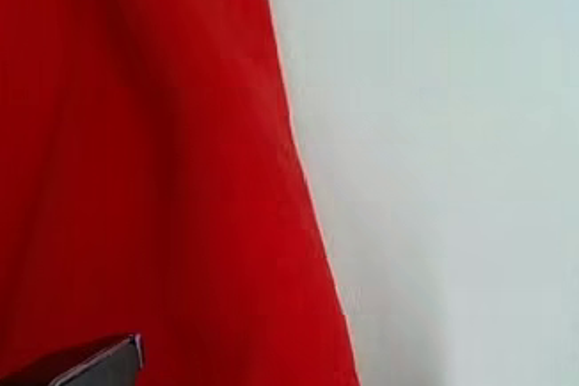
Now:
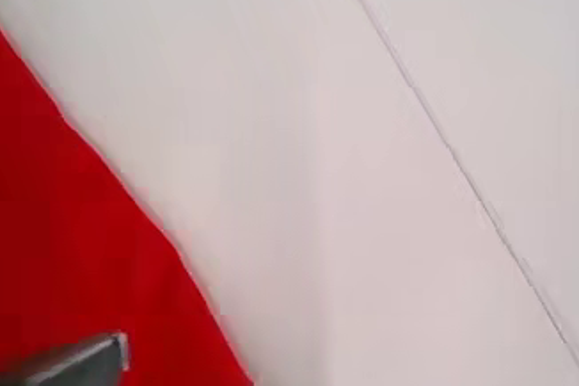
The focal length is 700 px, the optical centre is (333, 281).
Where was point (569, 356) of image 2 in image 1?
out of view
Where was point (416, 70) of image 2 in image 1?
out of view
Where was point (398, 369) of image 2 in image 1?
out of view
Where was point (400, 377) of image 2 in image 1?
out of view
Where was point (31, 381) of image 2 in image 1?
on the gripper
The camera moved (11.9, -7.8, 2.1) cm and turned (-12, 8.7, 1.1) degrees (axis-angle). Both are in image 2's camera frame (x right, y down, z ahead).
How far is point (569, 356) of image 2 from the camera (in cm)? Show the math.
In image 1: out of view, so can't triangulate
Estimated depth ≈ 20.1 cm
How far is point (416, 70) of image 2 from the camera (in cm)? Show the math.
In image 1: out of view, so can't triangulate
Estimated depth ≈ 21.0 cm
